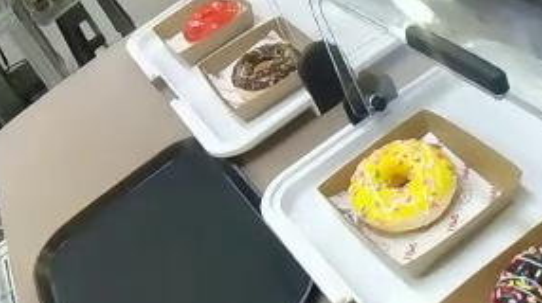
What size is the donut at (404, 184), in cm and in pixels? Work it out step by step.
True size ≈ 9.4 cm
Opposite edges: (349, 186), (457, 186)
Size in the image = 457 - 349 = 108 px
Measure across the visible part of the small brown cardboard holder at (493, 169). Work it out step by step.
True size ≈ 13.0 cm
Opposite edges: (363, 238), (477, 140)
Size in the image = √((477 - 363)² + (238 - 140)²) = 150 px
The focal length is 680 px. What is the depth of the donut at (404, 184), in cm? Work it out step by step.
Depth = focal length × true size / size in the image = 680 × 9.4 / 108 = 59.2 cm
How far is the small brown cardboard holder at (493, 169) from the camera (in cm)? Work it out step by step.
Depth = focal length × true size / size in the image = 680 × 13.0 / 150 = 58.9 cm
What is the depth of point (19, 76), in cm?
260.4
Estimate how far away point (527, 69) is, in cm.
40.0
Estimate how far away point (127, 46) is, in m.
1.020
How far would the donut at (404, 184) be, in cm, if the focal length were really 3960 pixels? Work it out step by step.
Depth = focal length × true size / size in the image = 3960 × 9.4 / 108 = 344.7 cm
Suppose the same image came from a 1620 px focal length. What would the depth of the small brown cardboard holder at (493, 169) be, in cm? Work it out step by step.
Depth = focal length × true size / size in the image = 1620 × 13.0 / 150 = 140.4 cm
